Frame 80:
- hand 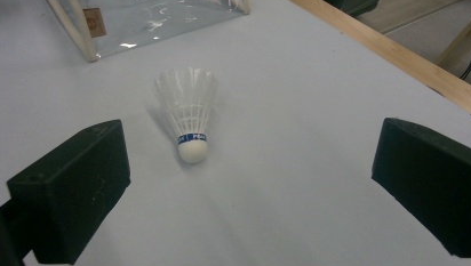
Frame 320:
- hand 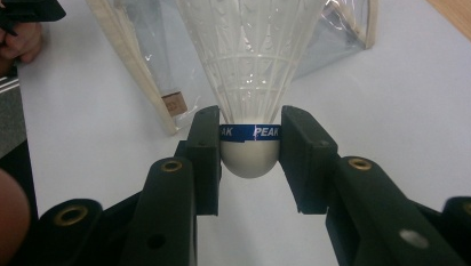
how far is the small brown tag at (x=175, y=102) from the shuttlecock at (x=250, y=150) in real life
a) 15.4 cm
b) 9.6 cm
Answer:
a
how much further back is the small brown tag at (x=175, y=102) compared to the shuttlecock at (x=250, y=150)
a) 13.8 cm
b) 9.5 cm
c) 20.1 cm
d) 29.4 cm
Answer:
a
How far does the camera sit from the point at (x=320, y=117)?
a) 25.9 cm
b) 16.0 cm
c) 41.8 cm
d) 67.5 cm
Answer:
a
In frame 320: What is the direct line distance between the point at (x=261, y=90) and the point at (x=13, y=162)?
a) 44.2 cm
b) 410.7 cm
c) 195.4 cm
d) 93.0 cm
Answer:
a
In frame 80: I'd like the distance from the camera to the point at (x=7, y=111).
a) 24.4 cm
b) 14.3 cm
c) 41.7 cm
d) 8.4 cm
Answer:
a
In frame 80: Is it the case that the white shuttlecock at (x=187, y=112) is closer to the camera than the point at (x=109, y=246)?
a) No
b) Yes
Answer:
a
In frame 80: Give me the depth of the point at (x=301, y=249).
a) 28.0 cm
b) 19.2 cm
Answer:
b
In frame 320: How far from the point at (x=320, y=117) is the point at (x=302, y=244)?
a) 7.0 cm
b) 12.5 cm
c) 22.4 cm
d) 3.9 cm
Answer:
b
